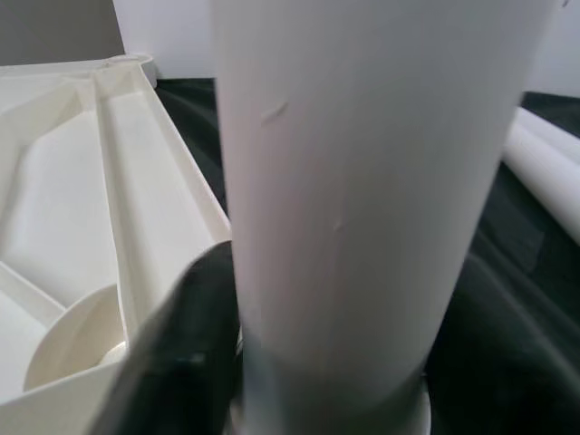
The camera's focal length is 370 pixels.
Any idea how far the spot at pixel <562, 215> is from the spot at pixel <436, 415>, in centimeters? 24 centimeters
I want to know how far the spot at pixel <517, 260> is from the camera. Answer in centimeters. 24 centimeters
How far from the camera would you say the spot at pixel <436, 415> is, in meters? 0.06 meters
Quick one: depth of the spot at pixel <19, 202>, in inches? 11 inches
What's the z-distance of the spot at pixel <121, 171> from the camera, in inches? 13 inches
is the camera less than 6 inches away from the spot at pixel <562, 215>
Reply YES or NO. NO
